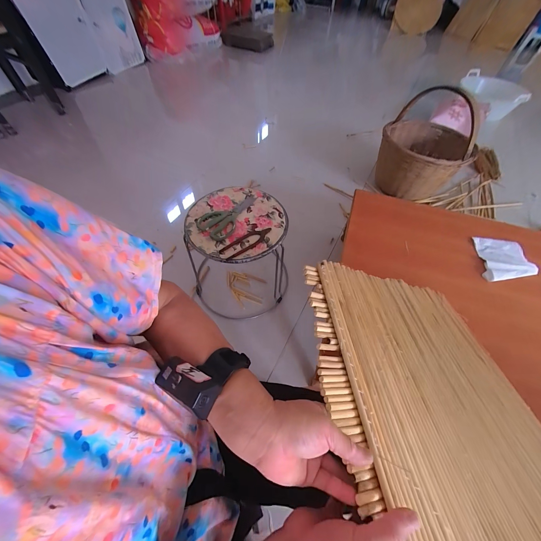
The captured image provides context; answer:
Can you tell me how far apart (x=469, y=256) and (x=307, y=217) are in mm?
688

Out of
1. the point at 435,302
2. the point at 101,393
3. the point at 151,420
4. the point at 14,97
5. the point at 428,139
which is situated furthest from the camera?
the point at 14,97

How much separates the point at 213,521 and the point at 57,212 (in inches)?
14.78

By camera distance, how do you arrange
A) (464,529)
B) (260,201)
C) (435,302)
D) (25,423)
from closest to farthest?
(25,423) < (464,529) < (435,302) < (260,201)

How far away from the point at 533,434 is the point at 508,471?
145 mm

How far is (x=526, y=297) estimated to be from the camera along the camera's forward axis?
64.6 centimetres

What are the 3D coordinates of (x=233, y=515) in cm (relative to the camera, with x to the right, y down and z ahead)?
(-4.9, 32.8, 31.6)

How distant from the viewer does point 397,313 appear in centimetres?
44.4

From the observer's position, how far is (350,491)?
23.2cm

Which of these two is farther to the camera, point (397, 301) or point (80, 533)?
point (397, 301)

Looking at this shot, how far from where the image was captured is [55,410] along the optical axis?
0.155m

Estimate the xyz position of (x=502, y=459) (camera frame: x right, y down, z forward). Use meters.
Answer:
(0.332, 0.271, 0.338)

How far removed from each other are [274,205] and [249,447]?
611 millimetres

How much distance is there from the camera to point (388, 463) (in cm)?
25.0

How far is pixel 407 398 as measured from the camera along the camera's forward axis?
32.6cm

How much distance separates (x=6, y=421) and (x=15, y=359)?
1.30 inches

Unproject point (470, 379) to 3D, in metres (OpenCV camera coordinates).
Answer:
(0.367, 0.199, 0.433)

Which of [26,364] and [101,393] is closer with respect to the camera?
[26,364]

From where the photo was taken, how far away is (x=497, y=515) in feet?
0.909

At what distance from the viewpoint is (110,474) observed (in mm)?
189

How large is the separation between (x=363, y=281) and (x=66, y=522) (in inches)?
17.69

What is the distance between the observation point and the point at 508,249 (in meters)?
0.732

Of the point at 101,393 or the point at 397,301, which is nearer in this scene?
the point at 101,393
